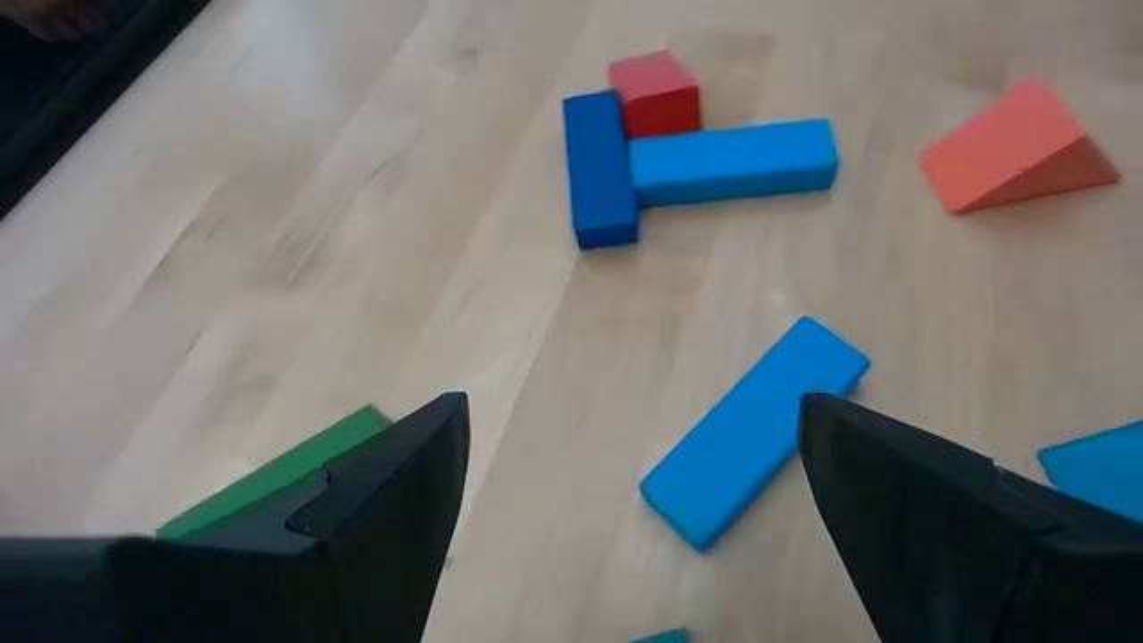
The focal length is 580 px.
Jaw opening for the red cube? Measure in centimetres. about 3.0 centimetres
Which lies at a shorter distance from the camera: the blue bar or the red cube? the blue bar
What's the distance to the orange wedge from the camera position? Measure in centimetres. about 19.4 centimetres
